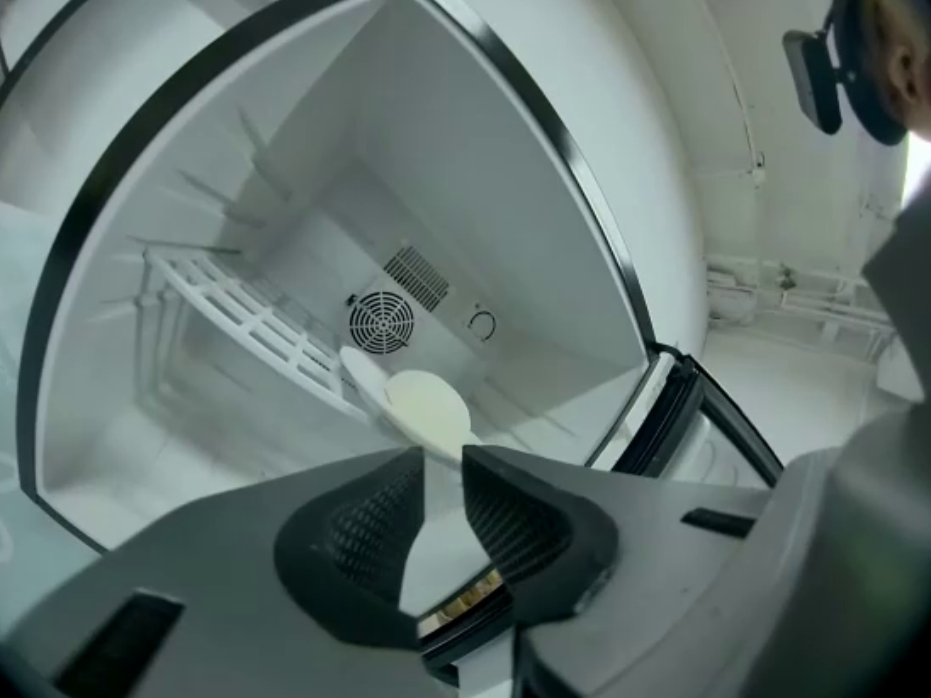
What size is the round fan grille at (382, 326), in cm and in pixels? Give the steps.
True size: about 7.7 cm
Opposite edges: (382, 291), (382, 354)
Size in the image = 354 - 291 = 63 px
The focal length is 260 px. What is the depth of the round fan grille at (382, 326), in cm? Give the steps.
Distance from the camera = focal length * true size / size in the image = 260 * 7.7 / 63 = 31.8 cm
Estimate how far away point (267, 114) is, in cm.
9.5
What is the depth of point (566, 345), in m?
0.298
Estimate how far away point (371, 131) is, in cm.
20.0
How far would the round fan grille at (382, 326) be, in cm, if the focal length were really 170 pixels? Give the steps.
Distance from the camera = focal length * true size / size in the image = 170 * 7.7 / 63 = 20.8 cm
